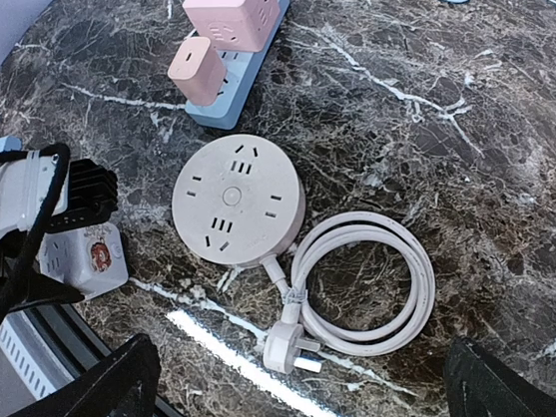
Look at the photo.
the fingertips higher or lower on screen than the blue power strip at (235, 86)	Lower
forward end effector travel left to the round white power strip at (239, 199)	15.5 centimeters
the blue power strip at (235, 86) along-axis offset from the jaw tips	22.8 centimeters
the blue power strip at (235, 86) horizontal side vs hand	Left
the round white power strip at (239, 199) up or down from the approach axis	Down
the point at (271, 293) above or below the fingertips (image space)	Above
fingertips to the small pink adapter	8.1 centimeters left; 6.2 centimeters up; 19.3 centimeters forward
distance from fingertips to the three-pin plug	12.3 centimeters
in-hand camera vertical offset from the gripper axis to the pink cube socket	11.3 centimeters up
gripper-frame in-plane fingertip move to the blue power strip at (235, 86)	5.9 centimeters left; 4.3 centimeters up
